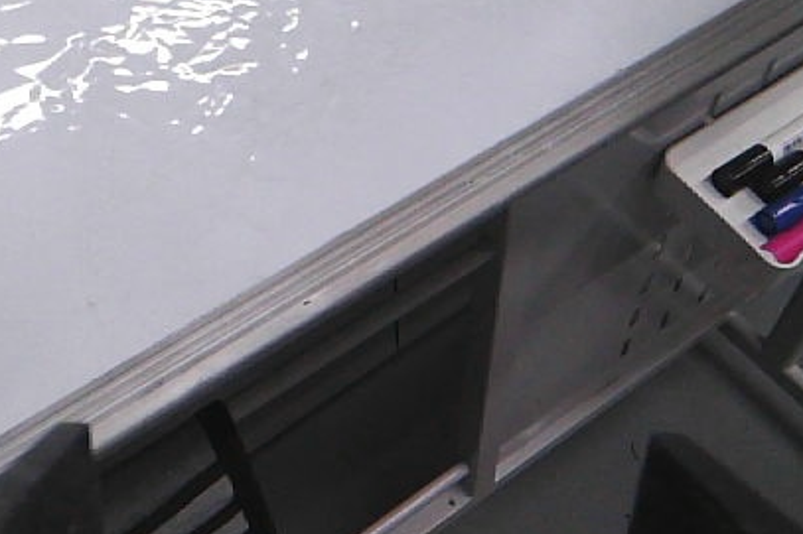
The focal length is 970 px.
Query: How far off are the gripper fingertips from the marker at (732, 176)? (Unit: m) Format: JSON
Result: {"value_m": 0.44}
